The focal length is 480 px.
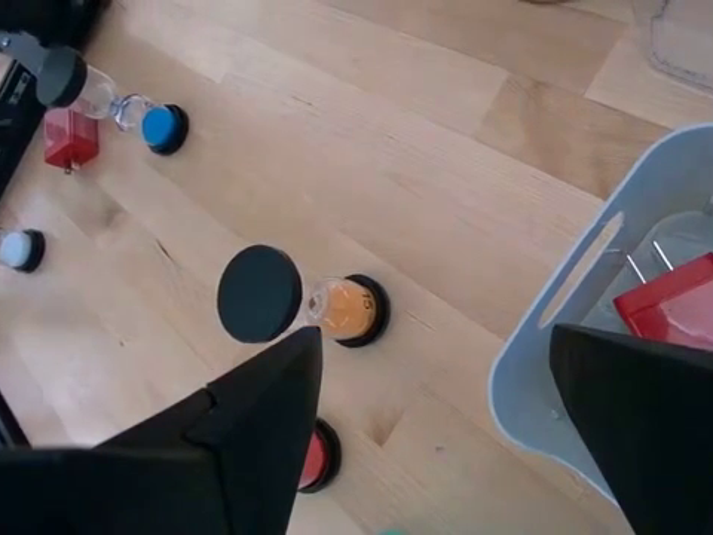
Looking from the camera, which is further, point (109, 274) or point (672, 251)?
point (109, 274)

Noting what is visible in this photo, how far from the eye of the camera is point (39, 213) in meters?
0.537

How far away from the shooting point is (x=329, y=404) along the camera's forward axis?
312 millimetres

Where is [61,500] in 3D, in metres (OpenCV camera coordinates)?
(-0.021, 0.017, 0.036)

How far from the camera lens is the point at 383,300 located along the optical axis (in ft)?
0.991

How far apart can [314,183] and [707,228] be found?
244 millimetres

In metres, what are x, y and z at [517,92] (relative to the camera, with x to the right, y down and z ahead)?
(0.097, -0.105, 0.281)

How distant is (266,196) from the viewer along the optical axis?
0.372 meters

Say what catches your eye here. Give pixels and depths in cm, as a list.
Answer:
- red plug (689,303): 19.2 cm
- grey tray (577,297): 21.1 cm

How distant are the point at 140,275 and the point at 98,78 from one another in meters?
0.160

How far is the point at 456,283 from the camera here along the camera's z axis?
281mm

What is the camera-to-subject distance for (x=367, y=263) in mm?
315

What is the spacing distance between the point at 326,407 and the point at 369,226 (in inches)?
4.77

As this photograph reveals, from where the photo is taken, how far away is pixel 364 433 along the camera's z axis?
0.295 m

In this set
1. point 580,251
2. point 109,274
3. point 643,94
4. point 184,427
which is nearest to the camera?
point 184,427

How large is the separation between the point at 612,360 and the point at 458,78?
264 millimetres

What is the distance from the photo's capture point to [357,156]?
0.335m

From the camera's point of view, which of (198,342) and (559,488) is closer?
(559,488)
